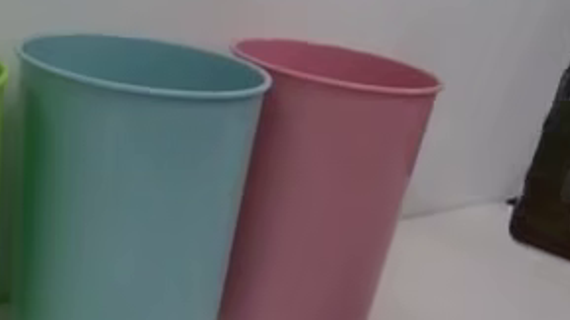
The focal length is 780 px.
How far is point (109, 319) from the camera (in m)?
0.48
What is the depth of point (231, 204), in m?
0.50
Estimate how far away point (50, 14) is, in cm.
54.5
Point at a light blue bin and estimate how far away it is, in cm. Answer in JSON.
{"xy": [125, 216], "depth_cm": 45.3}
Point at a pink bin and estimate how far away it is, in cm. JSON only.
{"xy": [326, 196], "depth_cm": 56.3}
